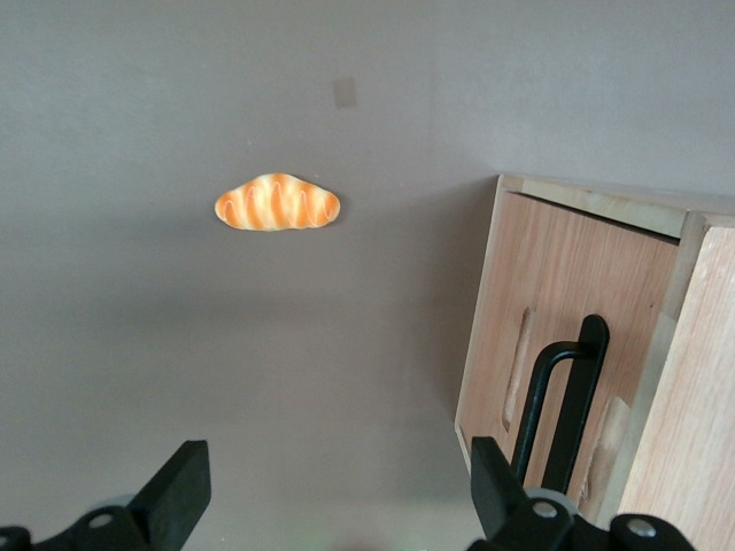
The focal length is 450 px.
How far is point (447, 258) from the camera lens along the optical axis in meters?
0.542

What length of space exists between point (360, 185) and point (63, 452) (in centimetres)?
54.6

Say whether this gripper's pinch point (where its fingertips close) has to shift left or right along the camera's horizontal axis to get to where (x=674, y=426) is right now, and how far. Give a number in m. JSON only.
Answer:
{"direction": "right", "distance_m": 0.168}

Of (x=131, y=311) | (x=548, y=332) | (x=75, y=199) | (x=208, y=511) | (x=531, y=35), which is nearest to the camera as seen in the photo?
(x=548, y=332)

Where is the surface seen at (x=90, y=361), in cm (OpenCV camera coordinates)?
(-36.3, 10.2, 57.2)

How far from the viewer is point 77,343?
0.565 meters

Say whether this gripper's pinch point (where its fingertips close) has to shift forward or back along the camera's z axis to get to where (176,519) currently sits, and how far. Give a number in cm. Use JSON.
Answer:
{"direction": "back", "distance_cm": 4.3}

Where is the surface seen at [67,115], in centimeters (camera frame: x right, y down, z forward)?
(-33.7, -18.5, 49.0)

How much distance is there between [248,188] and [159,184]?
0.115 meters

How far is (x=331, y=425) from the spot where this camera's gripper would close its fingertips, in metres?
0.462

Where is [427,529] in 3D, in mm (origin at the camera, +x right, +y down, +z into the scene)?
(84, 365, 654)

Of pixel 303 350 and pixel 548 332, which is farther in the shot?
pixel 303 350

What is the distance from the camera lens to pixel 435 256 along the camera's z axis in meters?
0.541

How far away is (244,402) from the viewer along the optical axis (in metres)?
0.590

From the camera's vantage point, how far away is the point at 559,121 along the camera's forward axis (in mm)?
502

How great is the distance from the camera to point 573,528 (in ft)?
0.321

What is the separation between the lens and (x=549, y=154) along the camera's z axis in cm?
51.1

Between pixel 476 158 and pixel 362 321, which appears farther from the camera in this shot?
pixel 362 321

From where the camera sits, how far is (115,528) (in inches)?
3.83

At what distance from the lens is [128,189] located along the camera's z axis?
0.514m

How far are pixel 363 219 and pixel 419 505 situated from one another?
0.420 meters

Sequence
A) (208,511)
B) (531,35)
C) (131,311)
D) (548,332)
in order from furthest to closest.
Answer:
(208,511) → (131,311) → (531,35) → (548,332)

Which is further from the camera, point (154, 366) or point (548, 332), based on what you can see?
point (154, 366)

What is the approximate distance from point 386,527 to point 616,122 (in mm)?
618

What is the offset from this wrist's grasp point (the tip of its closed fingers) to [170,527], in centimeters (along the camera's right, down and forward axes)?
(-4.1, 1.2, -4.7)

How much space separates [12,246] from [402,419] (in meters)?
0.529

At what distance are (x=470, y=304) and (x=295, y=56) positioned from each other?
13.78 inches
